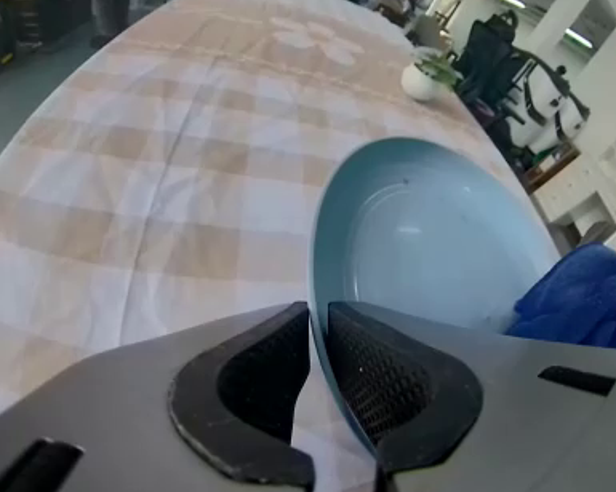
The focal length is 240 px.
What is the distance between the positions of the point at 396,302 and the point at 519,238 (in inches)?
4.84

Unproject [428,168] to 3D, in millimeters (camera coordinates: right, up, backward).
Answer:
(89, 54, -160)

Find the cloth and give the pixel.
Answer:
(580, 297)

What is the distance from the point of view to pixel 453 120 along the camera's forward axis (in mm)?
322

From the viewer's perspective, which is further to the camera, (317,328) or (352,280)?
(352,280)

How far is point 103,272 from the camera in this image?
0.353 ft

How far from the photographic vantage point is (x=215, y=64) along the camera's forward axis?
199 millimetres

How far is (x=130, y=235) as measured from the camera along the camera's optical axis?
119 millimetres

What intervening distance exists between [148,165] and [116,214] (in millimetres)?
39

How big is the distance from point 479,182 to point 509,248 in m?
0.059

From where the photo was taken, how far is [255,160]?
16.6cm

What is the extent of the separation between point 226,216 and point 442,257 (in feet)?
0.470

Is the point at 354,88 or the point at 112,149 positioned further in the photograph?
the point at 354,88

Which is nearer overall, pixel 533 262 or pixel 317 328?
pixel 317 328

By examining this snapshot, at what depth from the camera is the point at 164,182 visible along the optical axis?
0.136m

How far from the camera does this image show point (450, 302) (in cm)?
14.9

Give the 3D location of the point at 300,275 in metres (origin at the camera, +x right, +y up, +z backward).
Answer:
(-0.005, -0.017, -0.144)

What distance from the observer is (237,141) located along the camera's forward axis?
167mm
